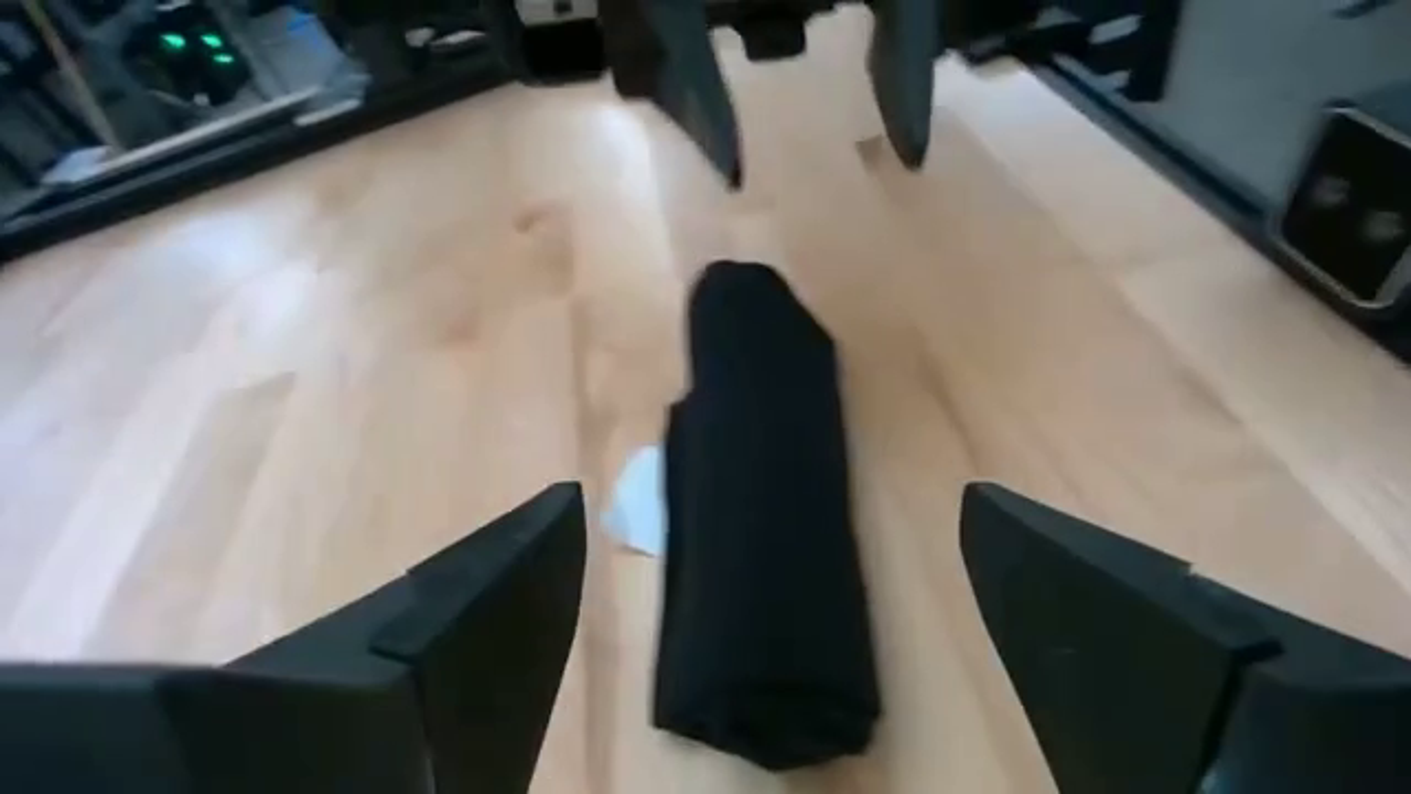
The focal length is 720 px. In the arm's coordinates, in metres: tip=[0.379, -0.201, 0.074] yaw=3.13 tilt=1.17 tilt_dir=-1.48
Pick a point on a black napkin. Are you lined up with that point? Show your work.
Black napkin: at (766, 673)
Going straight down, the gripper lands at: (836, 724)
Gap right in the picture ≈ -0.013 m
Gap up in the picture ≈ 0.009 m
Picture right, in the arm's axes = (cos(yaw), sin(yaw)) = (cos(3.13), sin(3.13)) = (-1.000, 0.012)
Picture up, in the arm's axes = (-sin(yaw), cos(yaw)) = (-0.012, -1.000)
Move = gap right * picture right + gap up * picture up = -0.013 * (-1.000, 0.012) + 0.009 * (-0.012, -1.000) = (0.013, -0.009) m
Goal = tip + move = (0.379, -0.201) + (0.013, -0.009) = (0.392, -0.210) m
Length of the move = sqrt(0.013^2 + (-0.009)^2) = 0.016 m
Lined up (within 0.02 m)? 0.016 < 0.02, so yes
